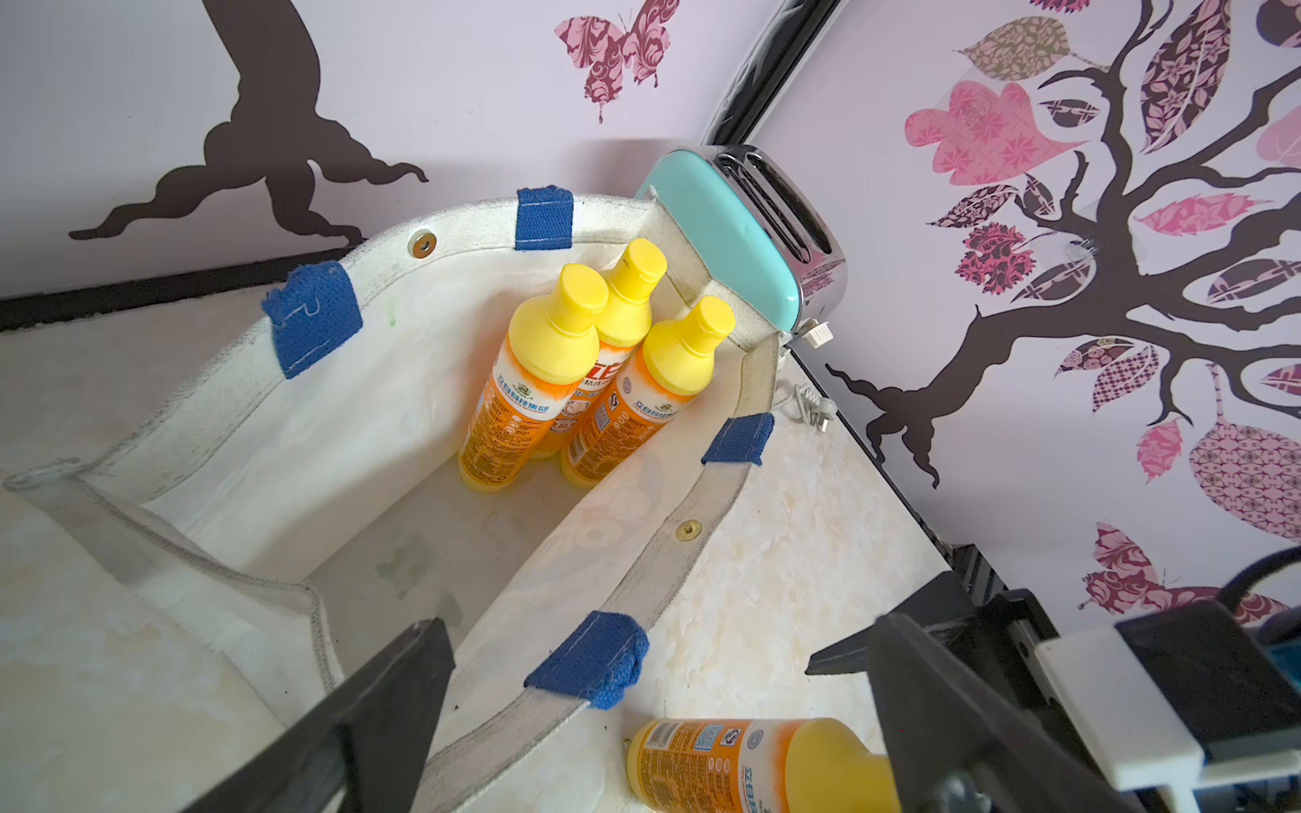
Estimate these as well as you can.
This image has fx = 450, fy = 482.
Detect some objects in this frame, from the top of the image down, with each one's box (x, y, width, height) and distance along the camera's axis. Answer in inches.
1. turquoise silver toaster: [638, 145, 209, 201], 19.1 in
2. white fabric bag: [5, 196, 774, 614], 10.3 in
3. small metal part: [408, 230, 29, 29], 9.1 in
4. orange yellow bottle: [532, 238, 135, 220], 11.7 in
5. orange yellow bottle: [458, 264, 150, 227], 10.2 in
6. orange yellow bottle: [561, 296, 174, 191], 11.9 in
7. orange yellow bottle: [626, 719, 275, 94], 8.8 in

